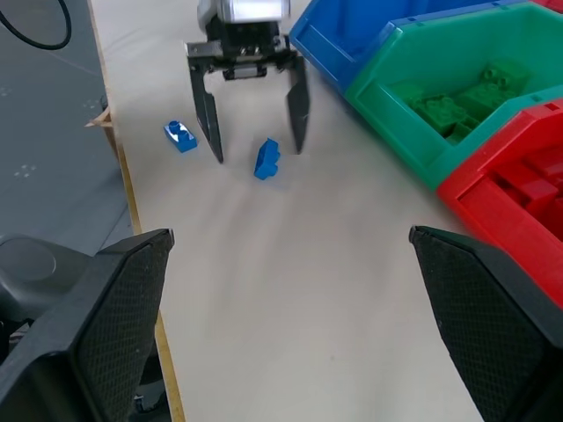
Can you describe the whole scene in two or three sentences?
A robot gripper with two dark fingers is over a pale tabletop where two small blue toy bricks lie. Blue, green and red plastic bins stand along the upper right, with green bricks in the green bin and red pieces in the red one. Two dark gripper fingers reach in from the lower left and right, and a grey floor shows past the table's edge on the left.
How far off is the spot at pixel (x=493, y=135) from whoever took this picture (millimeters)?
205
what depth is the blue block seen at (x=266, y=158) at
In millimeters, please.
264
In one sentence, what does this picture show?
It shows a robot gripper near two small blue toy bricks on a pale table, with blue, green and red plastic bins beside them.
